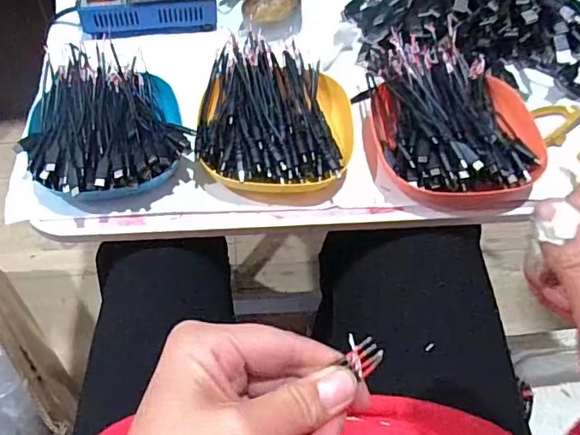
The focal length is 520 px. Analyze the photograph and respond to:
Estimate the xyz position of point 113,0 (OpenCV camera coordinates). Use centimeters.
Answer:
(-19.0, -23.3, 52.9)

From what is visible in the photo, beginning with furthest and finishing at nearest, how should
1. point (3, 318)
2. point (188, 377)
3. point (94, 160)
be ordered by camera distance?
1. point (3, 318)
2. point (94, 160)
3. point (188, 377)

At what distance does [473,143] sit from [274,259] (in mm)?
612

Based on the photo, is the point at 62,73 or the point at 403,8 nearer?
the point at 62,73

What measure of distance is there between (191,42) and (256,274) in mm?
562

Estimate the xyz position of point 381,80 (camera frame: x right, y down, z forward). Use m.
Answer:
(0.081, -0.127, 0.490)

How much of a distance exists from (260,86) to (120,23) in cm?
19.1

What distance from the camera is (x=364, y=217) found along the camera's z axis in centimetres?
45.1

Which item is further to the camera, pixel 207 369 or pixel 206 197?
pixel 206 197

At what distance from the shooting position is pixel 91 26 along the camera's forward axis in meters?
0.532

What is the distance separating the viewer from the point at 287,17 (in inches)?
22.07

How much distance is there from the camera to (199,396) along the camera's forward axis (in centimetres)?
19.9

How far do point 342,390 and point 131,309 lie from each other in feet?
0.976

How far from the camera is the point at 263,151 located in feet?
1.424

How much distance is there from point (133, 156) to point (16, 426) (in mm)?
453

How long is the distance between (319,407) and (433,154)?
27.4 centimetres

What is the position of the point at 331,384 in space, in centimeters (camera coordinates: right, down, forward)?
(1.6, 7.0, 22.3)

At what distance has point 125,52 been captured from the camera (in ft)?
1.582

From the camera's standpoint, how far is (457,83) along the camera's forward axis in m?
0.490

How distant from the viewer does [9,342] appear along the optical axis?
0.632m

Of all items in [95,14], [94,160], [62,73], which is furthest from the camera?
[95,14]

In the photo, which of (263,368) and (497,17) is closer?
(263,368)

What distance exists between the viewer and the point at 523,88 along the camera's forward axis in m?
0.545
